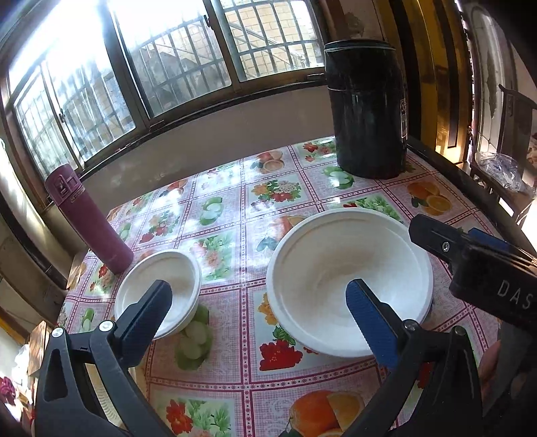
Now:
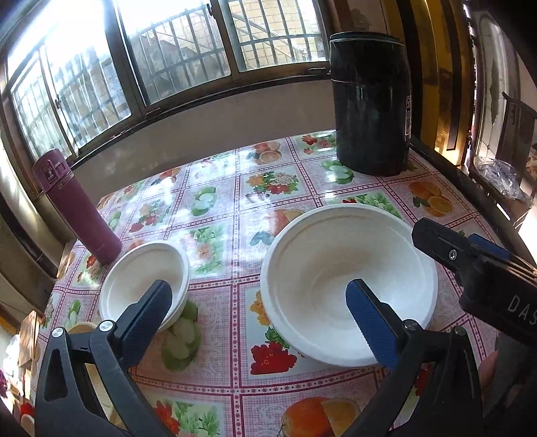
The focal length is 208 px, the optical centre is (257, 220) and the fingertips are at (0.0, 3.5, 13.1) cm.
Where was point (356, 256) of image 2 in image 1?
[357, 259]
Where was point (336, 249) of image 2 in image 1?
[337, 253]
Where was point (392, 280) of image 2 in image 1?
[390, 279]
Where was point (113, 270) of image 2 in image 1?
[126, 279]
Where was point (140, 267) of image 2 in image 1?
[151, 276]
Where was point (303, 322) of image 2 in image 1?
[308, 320]
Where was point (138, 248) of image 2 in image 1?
[149, 257]
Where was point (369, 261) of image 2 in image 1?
[369, 263]
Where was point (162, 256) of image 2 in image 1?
[172, 264]
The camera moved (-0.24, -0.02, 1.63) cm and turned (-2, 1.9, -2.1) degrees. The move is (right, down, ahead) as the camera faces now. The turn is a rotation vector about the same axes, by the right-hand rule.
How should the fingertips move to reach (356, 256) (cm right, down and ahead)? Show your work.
Match in image 1: (357, 259)
Lens distortion: small
Without the rotation = (357, 259) rotated by (2, -1.9, 2.1) degrees = (347, 254)
Disparity in x = 347 - 356 = -9 px, too small to triangulate
Depth by eye ≈ 19.9 cm
Right of the camera ≈ 10.5 cm
Down from the camera ≈ 3.8 cm
From the fingertips = (right, down, depth) - fingertips = (10.5, 3.8, 19.9) - (0.0, 3.5, 13.1) = (10.5, 0.3, 6.8) cm
If I closed now, would that point be between the fingertips? no
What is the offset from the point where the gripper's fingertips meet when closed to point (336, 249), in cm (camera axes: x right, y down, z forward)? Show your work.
Match in image 1: (337, 253)
Lens distortion: small
Without the rotation = (337, 253) rotated by (2, -1.9, 2.1) degrees = (328, 248)
Disparity in x = 328 - 336 = -8 px, too small to triangulate
Depth by eye ≈ 20.1 cm
Right of the camera ≈ 8.1 cm
Down from the camera ≈ 3.0 cm
From the fingertips = (right, down, depth) - fingertips = (8.1, 3.0, 20.1) - (0.0, 3.5, 13.1) = (8.1, -0.5, 7.0) cm
If I closed now, would that point be between the fingertips? no
